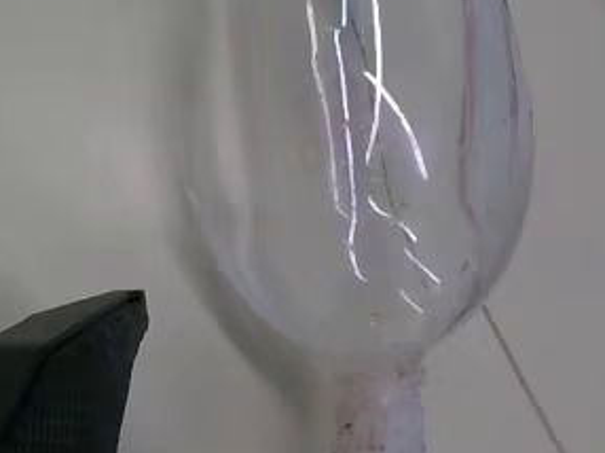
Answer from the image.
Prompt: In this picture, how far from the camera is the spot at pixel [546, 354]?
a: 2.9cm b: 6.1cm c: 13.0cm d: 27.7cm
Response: d

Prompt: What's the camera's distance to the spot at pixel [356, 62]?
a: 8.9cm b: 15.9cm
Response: b

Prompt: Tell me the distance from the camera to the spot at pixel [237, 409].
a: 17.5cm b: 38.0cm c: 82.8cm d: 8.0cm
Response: a

